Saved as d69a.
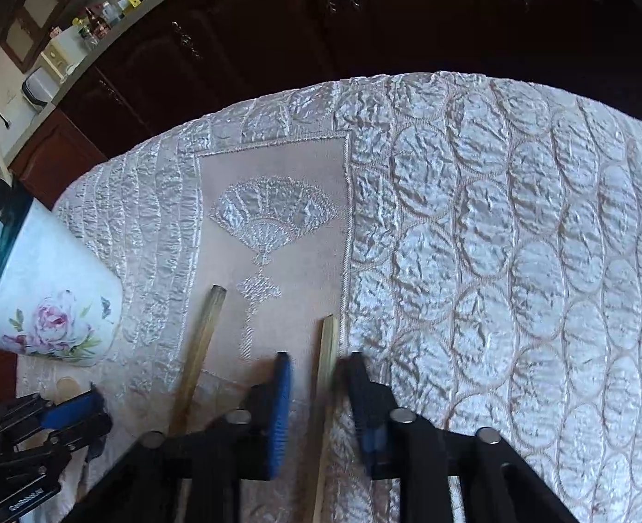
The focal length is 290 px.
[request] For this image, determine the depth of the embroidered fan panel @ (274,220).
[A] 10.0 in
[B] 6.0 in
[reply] B
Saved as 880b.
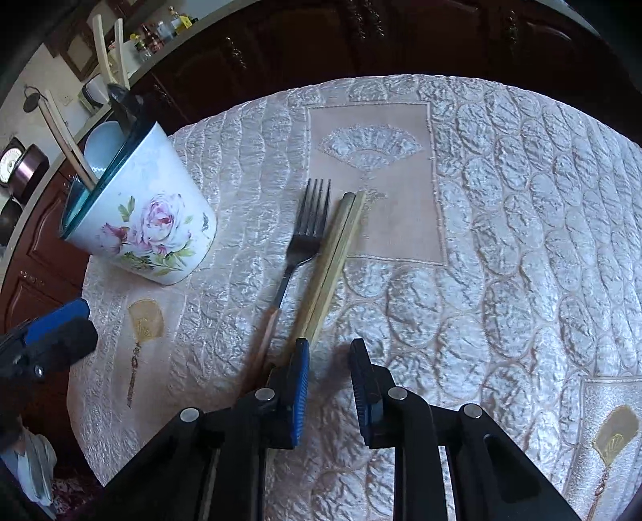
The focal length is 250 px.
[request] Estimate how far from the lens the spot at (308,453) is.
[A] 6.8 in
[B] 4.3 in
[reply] B
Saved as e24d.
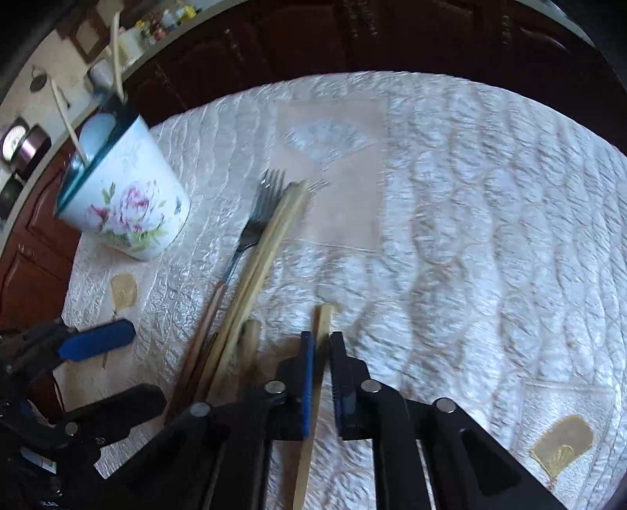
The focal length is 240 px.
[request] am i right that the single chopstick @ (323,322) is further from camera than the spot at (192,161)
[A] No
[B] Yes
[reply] A
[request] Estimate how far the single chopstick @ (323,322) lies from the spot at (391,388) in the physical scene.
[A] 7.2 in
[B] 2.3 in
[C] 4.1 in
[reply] B
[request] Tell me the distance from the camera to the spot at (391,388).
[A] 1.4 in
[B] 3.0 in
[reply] B
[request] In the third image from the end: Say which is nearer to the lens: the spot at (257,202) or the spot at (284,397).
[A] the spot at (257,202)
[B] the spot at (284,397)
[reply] B
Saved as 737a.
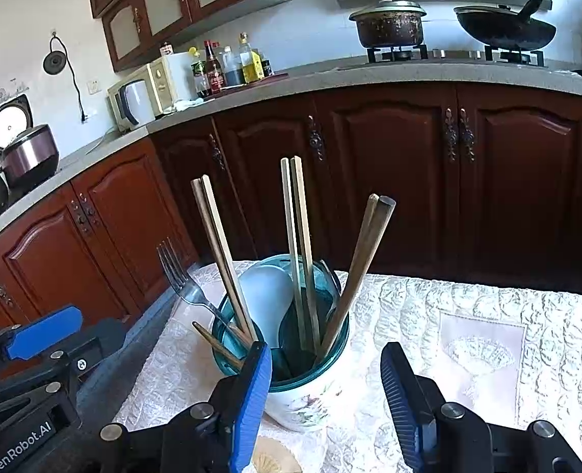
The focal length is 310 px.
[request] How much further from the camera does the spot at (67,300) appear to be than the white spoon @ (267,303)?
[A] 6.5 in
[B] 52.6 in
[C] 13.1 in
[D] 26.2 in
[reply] D
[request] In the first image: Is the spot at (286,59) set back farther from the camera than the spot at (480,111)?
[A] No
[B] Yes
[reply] B
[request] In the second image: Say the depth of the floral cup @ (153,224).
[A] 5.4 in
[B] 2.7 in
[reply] A
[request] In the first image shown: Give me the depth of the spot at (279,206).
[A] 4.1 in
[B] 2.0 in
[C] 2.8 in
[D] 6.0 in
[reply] D
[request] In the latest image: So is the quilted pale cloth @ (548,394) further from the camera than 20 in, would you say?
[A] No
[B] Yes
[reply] A
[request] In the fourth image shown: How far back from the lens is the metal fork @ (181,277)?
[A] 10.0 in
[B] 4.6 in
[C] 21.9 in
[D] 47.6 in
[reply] A
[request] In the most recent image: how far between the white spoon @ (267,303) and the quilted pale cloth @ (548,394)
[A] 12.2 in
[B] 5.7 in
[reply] A
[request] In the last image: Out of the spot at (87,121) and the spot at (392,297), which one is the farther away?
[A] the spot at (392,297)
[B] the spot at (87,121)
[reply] B
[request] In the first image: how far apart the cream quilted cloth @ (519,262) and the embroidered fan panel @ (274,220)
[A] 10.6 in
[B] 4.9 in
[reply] B
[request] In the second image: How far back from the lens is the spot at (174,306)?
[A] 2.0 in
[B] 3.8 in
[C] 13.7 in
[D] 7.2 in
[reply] D
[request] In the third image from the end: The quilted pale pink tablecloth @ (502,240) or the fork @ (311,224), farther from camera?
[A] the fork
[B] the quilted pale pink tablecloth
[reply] A
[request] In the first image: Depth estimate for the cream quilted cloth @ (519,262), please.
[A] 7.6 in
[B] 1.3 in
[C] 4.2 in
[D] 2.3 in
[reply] C
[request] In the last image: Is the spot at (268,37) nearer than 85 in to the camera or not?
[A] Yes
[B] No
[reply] A
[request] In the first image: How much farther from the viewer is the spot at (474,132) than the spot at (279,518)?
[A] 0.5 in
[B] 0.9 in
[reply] B
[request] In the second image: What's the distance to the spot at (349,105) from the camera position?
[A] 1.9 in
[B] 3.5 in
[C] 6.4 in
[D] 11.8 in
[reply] C
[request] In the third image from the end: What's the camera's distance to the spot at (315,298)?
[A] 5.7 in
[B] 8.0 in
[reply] A
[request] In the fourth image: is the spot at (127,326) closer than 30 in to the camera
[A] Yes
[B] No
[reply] B
